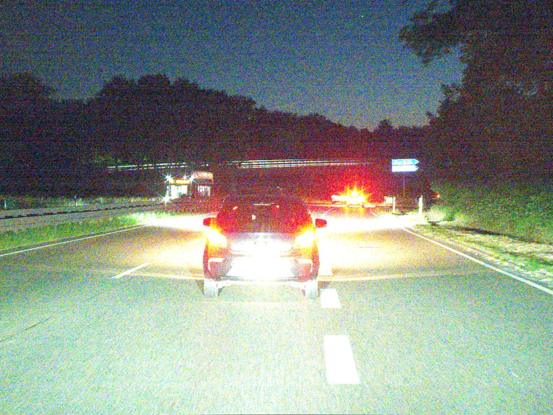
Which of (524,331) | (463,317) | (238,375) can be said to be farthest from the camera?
(463,317)

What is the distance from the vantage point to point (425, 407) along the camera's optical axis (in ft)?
28.0

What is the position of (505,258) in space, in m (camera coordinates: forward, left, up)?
(25.97, -5.02, -1.10)

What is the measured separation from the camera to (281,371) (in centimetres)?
1012

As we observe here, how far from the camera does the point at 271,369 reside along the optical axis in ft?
33.8

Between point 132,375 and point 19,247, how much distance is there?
1982 centimetres

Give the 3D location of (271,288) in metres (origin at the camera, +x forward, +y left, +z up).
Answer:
(15.26, 0.06, -1.03)

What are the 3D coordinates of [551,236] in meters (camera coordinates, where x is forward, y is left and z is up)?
(32.45, -7.53, -0.79)

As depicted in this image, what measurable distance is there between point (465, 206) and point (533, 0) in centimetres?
2739

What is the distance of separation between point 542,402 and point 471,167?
4681 cm

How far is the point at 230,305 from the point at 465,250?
597 inches

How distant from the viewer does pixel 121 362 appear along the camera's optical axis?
34.8 ft

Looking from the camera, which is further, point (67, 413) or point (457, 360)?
point (457, 360)

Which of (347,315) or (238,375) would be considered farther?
(347,315)

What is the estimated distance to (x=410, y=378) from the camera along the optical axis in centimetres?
983

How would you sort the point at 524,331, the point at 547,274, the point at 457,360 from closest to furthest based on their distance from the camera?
the point at 457,360
the point at 524,331
the point at 547,274

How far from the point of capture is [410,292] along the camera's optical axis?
713 inches

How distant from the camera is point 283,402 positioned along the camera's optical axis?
8.70 metres

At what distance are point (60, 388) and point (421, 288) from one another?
33.7 feet

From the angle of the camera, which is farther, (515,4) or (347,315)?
(515,4)

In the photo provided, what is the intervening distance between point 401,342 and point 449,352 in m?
0.85

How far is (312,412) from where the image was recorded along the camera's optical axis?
8.33 meters

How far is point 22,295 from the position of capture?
17059 millimetres
